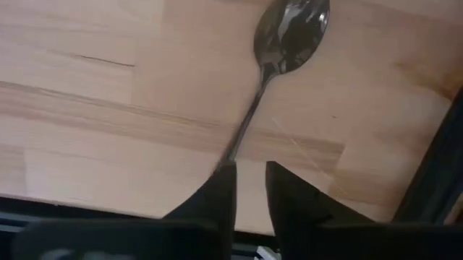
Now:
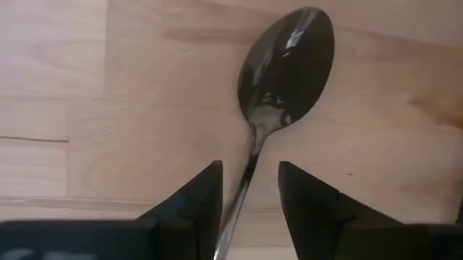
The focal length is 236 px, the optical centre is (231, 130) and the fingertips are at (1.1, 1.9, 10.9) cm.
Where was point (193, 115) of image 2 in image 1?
[219, 56]
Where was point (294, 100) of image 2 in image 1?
[295, 53]
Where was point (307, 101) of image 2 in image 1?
[304, 53]
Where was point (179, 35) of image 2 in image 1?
out of view
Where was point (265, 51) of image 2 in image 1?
[274, 14]
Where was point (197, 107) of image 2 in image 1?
[223, 51]
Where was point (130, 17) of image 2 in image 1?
out of view
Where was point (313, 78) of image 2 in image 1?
[310, 35]
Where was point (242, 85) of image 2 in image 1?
[257, 38]
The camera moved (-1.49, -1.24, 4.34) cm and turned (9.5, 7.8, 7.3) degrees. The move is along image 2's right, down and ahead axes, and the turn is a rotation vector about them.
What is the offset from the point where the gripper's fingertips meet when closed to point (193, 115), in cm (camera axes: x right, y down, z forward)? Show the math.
Same point in image 1: (219, 56)
Lens distortion: small
Without the rotation = (219, 56) rotated by (-9.5, -7.8, -7.3) degrees = (181, 100)
Shift in y = 100 - 115 = -15 px
Pixels from centre = 100 - 130 = -30 px
Depth = (focal length * move down - pixels from centre * move ahead) / shift = (236 * (-1.24) - (-30) * 4.34) / (-15) = (-292.64 - (-130.2)) / (-15) = -162.44 / (-15) = 10.8 cm
Right of the camera = (x - centre x) * depth / focal length = (193 - 231) * 10.8 / 236 = -1.7 cm
Down from the camera = (y - centre y) * depth / focal length = (115 - 130) * 10.8 / 236 = -0.7 cm
Offset = (right, down, depth) - fingertips = (-1.7, -0.7, 10.8) - (1.1, 1.9, 10.9) = (-2.8, -2.6, -0.1) cm
Between the fingers? no
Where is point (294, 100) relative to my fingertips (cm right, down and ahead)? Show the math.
Same point in image 1: (295, 53)
Lens distortion: small
Without the rotation = (295, 53) rotated by (-9.5, -7.8, -7.3) degrees = (253, 91)
Shift in x = 253 - 294 = -41 px
Pixels from centre = 253 - 231 = 22 px
Depth = (focal length * move right - pixels from centre * move ahead) / shift = (236 * (-1.49) - 22 * 4.34) / (-41) = (-351.64 - 95.48) / (-41) = -447.12 / (-41) = 10.9 cm
Right of the camera = (x - centre x) * depth / focal length = (294 - 231) * 10.9 / 236 = 2.9 cm
Down from the camera = (y - centre y) * depth / focal length = (100 - 130) * 10.9 / 236 = -1.4 cm
Offset = (right, down, depth) - fingertips = (2.9, -1.4, 10.9) - (1.1, 1.9, 10.9) = (1.8, -3.3, 0.0) cm
Between the fingers? no
